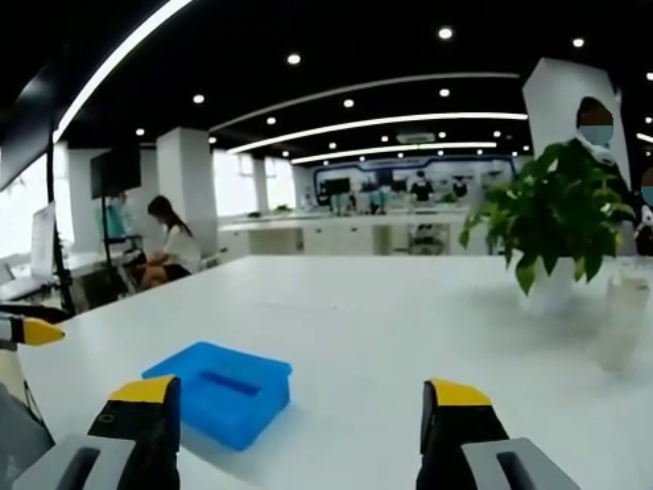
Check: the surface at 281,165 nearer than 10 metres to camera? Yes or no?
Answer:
yes
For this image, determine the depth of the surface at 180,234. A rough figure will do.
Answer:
2.1 metres from the camera.
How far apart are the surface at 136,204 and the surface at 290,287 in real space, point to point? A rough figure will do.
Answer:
They're about 4.4 metres apart.
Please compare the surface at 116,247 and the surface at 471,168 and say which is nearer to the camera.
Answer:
Looks like the surface at 116,247.
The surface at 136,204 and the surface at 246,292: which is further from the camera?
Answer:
Farther: the surface at 136,204
